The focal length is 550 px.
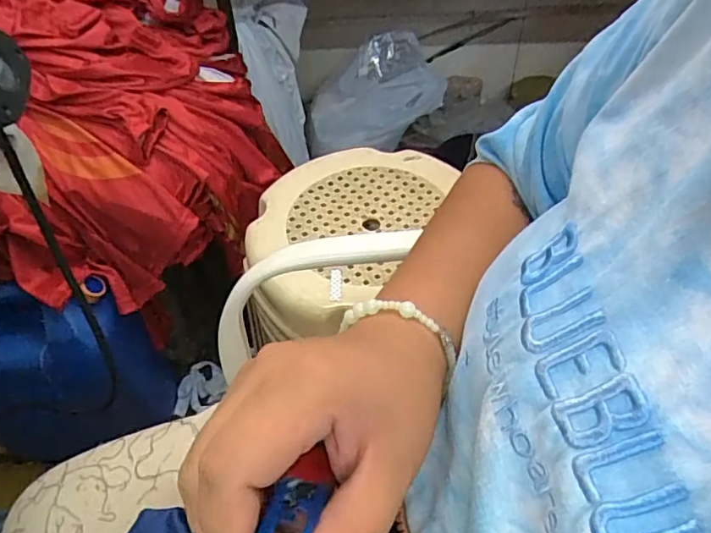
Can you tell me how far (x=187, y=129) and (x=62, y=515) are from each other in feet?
1.82

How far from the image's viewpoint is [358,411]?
0.19 metres

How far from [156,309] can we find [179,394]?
240 millimetres

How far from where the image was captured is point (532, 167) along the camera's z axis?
12.44 inches

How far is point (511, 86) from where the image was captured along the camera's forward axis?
5.518 ft

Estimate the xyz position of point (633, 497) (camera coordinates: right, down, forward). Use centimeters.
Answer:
(7.9, 6.6, 15.8)

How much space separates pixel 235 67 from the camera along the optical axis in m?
0.98

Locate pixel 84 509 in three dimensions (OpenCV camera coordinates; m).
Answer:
(-0.217, 0.194, 0.440)

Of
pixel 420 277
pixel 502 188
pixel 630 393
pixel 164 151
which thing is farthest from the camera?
pixel 164 151

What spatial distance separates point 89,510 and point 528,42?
158.6 centimetres

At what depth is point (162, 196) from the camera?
785 millimetres

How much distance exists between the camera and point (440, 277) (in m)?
0.29

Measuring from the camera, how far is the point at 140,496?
1.393ft

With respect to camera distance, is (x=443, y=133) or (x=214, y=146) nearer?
(x=214, y=146)

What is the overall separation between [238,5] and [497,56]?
775mm

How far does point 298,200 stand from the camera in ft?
2.42

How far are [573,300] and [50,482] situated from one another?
0.48 meters

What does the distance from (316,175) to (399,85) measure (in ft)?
2.60

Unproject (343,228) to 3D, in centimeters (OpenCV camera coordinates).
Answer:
(-1.6, -4.9, 70.9)

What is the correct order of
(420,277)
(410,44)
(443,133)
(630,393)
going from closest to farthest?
(630,393) → (420,277) → (410,44) → (443,133)

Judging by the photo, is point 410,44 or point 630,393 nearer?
point 630,393

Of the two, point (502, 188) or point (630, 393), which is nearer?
point (630, 393)

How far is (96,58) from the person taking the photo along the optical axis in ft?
2.64
